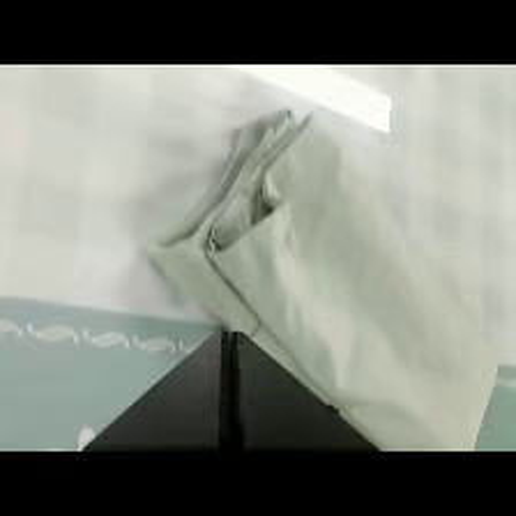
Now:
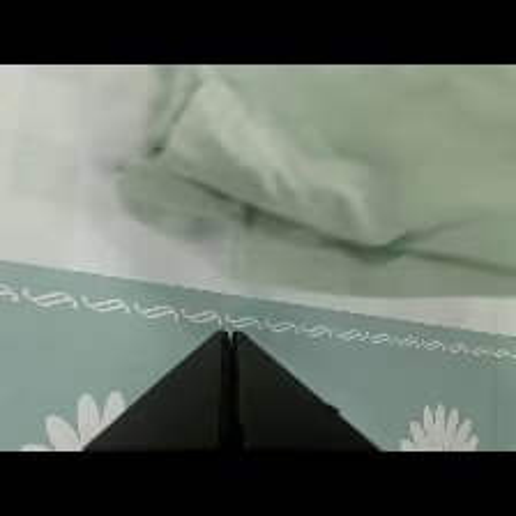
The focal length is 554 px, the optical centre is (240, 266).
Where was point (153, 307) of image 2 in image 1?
[152, 340]
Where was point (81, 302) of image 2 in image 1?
[82, 337]
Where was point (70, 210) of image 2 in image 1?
[73, 249]
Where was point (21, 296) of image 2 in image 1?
[25, 331]
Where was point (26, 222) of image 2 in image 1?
[31, 260]
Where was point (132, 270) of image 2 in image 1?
[132, 305]
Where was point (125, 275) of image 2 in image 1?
[125, 309]
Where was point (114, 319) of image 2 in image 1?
[114, 352]
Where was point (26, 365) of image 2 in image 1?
[30, 397]
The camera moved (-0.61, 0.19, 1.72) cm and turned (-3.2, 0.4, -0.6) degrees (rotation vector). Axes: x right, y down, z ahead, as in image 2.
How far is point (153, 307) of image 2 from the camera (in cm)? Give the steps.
Match in image 1: (152, 340)
Lens distortion: small
Without the rotation = (152, 340) rotated by (3.2, -0.4, 0.6) degrees = (148, 308)
Disparity in x = 148 - 153 = -5 px, too small to triangulate
Depth by eye ≈ 36.4 cm
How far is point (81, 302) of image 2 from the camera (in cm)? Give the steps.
Match in image 1: (82, 337)
Lens distortion: small
Without the rotation = (82, 337) rotated by (3.2, -0.4, 0.6) degrees = (78, 304)
Disparity in x = 78 - 81 = -3 px, too small to triangulate
Depth by eye ≈ 33.9 cm
